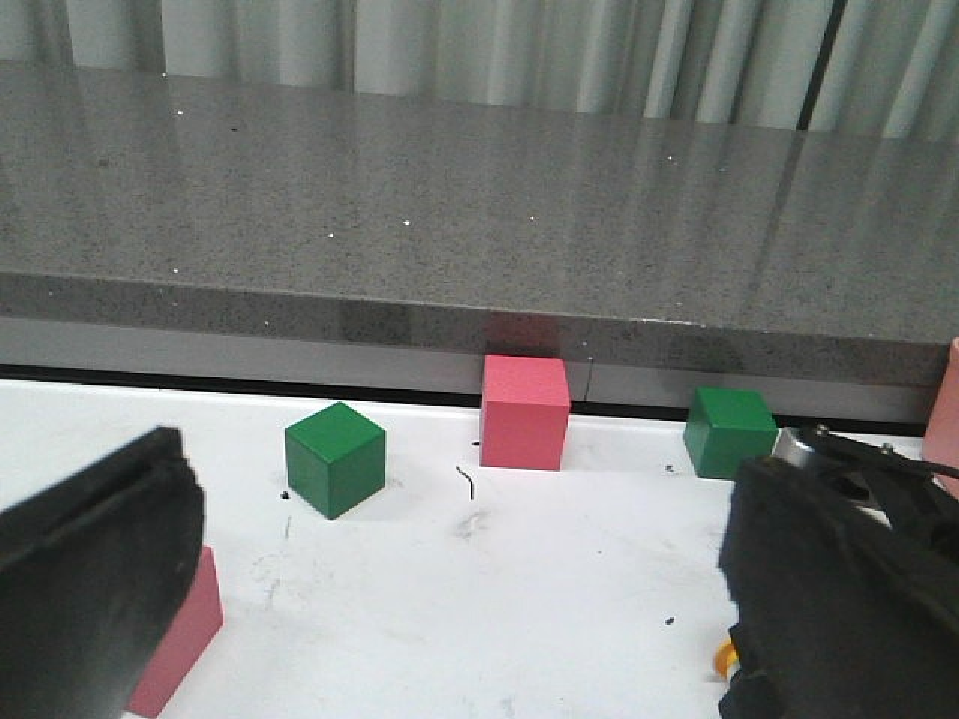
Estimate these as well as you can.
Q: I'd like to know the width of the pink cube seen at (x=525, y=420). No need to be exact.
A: Approximately 6 cm.
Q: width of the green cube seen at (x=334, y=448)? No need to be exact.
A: Close to 7 cm.
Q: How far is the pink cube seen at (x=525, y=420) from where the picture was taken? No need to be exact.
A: Close to 51 cm.
